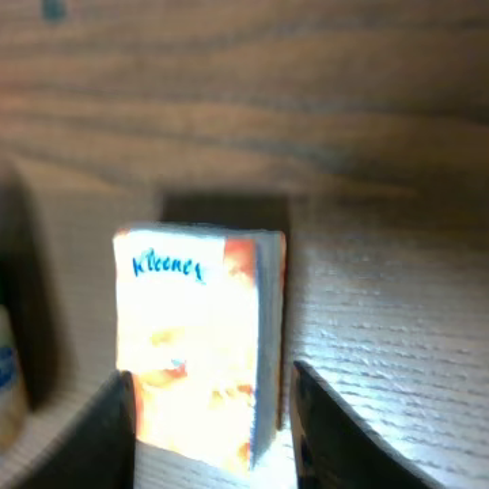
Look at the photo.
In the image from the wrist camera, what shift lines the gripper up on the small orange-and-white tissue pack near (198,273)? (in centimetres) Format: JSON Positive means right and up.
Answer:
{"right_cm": -0.1, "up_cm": 1.0}
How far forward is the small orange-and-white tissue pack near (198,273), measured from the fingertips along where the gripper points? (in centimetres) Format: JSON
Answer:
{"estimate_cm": 4.1}
